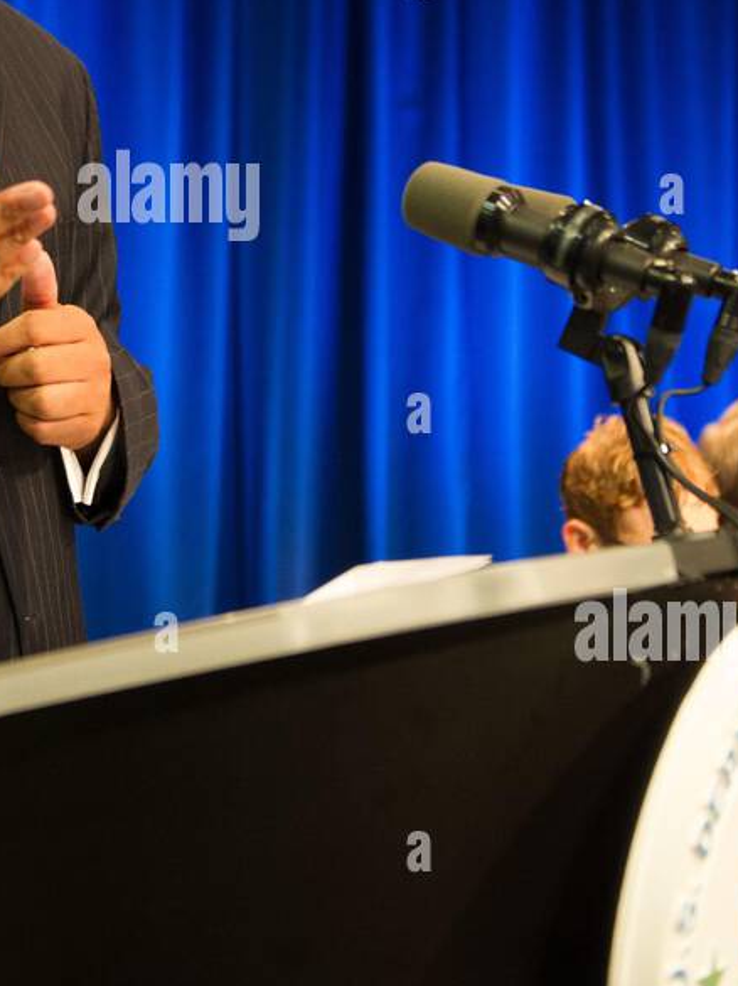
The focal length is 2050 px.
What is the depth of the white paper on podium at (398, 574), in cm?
112.1
